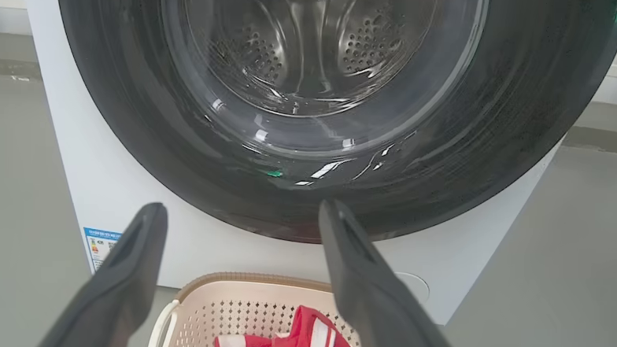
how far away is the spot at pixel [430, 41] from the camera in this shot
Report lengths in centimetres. It's roughly 38.4 cm from the lens.
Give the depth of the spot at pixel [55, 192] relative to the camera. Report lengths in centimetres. Approximately 75.9 cm.
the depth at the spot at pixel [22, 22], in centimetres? Looks like 109.7 cm.
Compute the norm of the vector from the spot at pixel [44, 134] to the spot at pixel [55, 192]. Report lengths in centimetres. Looks like 25.5 cm.
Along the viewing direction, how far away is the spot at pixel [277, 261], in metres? Maybe 0.560 m.
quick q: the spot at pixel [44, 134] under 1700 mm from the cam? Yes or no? yes
